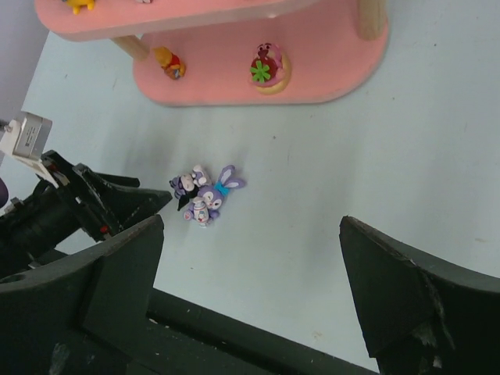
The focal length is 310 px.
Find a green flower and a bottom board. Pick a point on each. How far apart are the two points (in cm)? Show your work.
Green flower: at (261, 74), depth ~ 36.1 cm
Bottom board: at (332, 62), depth ~ 38.4 cm
Difference in the image plane ~ 9.4 cm
Depth difference = 38.4 - 36.1 = 2.3 cm
Straight-line distance = sqrt(difference in the image plane**2 + depth difference**2) = sqrt(9.4**2 + 2.3**2) = 9.7 cm
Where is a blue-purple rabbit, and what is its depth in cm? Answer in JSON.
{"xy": [212, 194], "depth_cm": 40.6}
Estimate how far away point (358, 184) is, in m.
0.37
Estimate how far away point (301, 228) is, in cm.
38.5
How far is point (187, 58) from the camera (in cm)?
46.9
